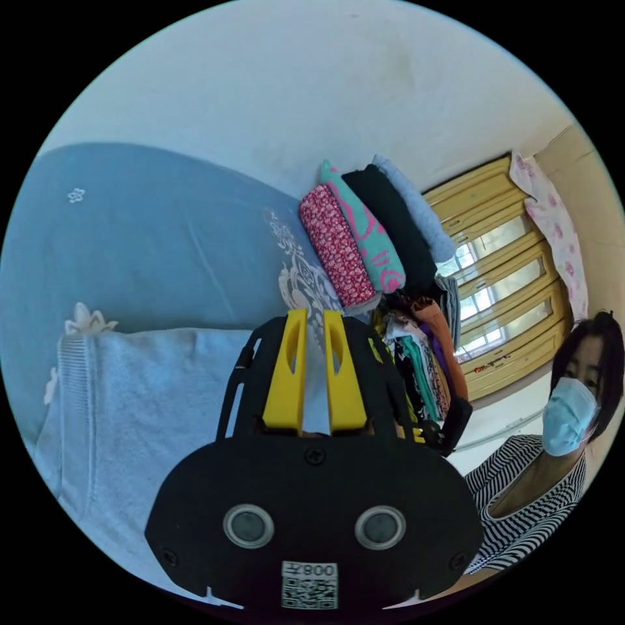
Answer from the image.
In this image, which is closer: the spot at pixel (472, 287) or the spot at pixel (215, 230)?

spot at pixel (215, 230)

Checking: how far is the spot at pixel (362, 253) from my camera right now, in mm?

540

By how much does the camera's distance to the spot at pixel (452, 253) exceed its distance to the spot at pixel (287, 431), in mm?

392

How far is the spot at pixel (428, 178) from me, looking through this camera, in mm?

1044

Using depth, how far is the spot at pixel (407, 336) from the spot at pixel (362, 253), in mm?

318

Where along the depth axis is the spot at pixel (407, 336), counting from the camera, in mm?

589

